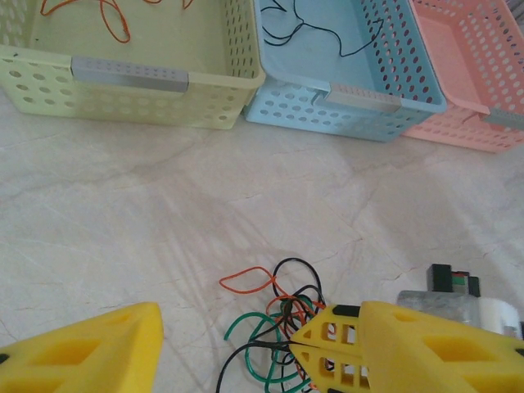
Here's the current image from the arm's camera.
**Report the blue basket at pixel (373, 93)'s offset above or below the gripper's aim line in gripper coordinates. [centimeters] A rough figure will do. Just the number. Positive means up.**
3

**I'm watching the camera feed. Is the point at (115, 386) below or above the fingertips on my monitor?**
below

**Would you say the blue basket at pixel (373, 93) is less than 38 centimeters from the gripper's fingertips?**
yes

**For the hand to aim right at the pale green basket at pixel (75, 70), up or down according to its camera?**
up

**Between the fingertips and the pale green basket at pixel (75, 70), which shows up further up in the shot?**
the pale green basket at pixel (75, 70)

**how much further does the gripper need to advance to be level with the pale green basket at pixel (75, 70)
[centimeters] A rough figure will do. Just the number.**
17

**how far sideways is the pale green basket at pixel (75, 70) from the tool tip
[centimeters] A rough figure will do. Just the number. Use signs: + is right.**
-12

